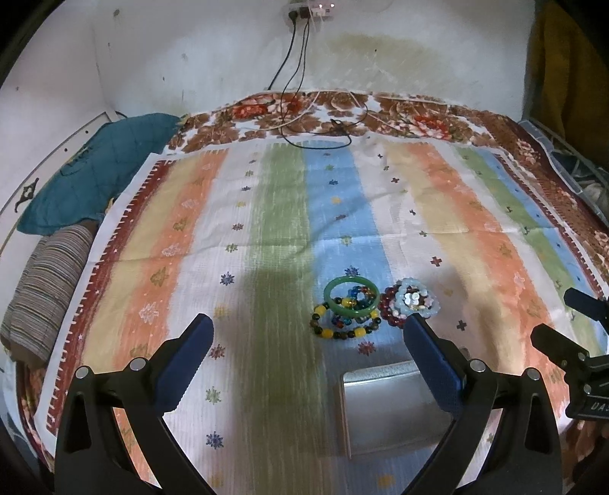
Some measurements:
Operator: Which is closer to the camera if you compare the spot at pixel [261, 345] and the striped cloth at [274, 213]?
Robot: The spot at pixel [261, 345].
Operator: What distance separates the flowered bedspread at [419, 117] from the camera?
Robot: 70.5 centimetres.
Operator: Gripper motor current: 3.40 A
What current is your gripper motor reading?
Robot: My gripper motor current reads 3.40 A.
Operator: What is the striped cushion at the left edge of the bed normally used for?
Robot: Resting or supporting the head
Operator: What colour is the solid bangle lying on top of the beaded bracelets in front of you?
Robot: Green
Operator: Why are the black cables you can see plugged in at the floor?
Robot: They aren't; they're plugged in on the wall.
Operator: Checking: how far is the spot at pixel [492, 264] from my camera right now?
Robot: 33.1 centimetres.
